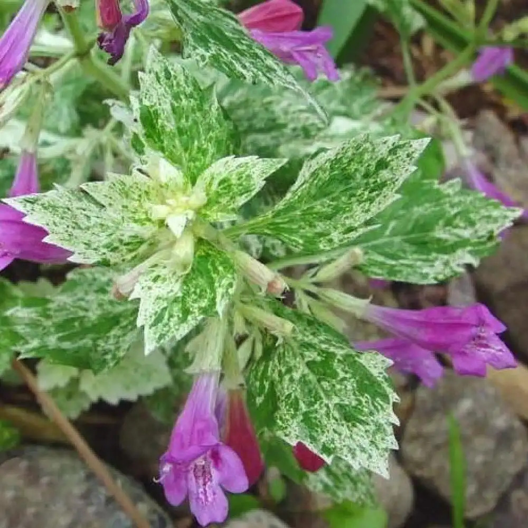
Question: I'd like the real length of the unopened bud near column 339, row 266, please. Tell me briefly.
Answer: Estimated 11 mm.

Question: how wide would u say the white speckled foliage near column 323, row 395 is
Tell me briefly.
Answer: Maybe 21 mm.

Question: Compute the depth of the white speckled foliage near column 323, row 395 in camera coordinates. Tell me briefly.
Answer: Estimated at 248 mm.

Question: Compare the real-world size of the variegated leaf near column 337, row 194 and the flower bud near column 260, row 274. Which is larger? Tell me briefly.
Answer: Looks like the variegated leaf.

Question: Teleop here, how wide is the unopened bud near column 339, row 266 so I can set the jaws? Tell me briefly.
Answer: roughly 3 mm

